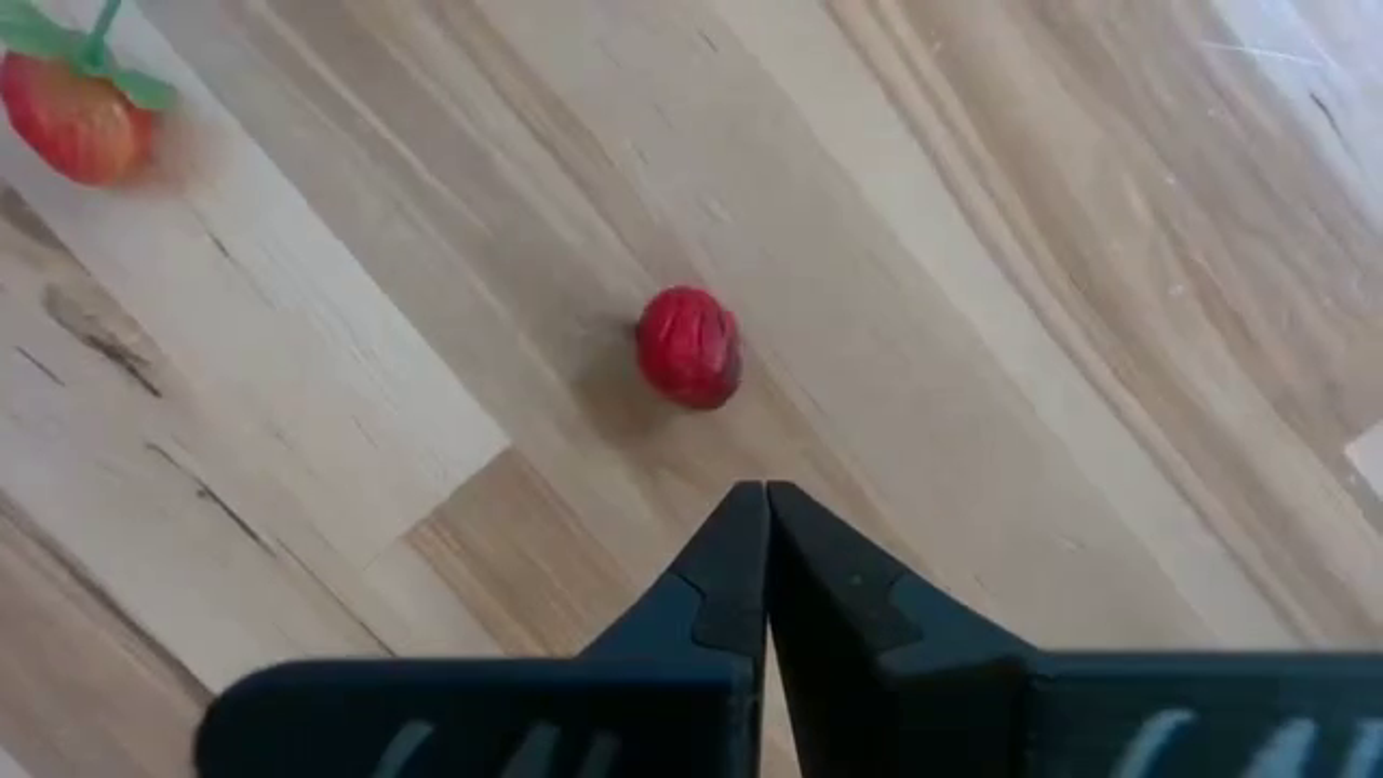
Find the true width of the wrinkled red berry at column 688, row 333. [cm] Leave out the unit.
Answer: 2.0
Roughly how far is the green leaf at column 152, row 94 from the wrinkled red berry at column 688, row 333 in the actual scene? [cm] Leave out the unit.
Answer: 12.0
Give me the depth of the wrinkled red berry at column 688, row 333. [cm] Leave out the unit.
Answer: 13.7
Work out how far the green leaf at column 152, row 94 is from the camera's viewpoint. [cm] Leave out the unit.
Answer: 14.1
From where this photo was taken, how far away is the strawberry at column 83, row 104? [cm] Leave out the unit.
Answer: 13.7
